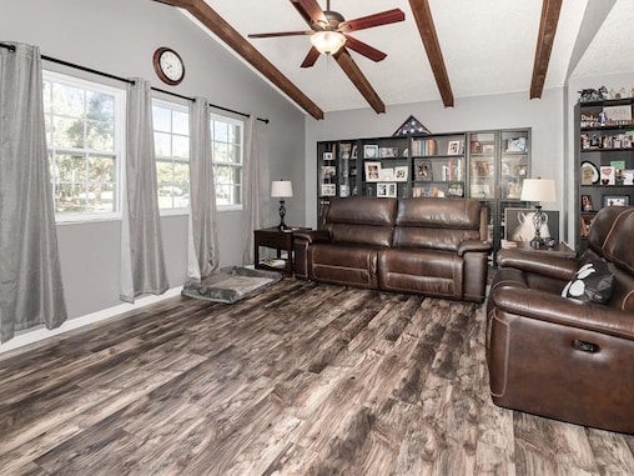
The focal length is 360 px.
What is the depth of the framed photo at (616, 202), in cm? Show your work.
Opposite edges: (603, 201), (629, 201)
Actual size: about 28.9 cm
Size in pixels = 629 - 603 = 26 px
Distance from the camera = focal length * actual size / size in pixels = 360 * 28.9 / 26 = 400.2 cm
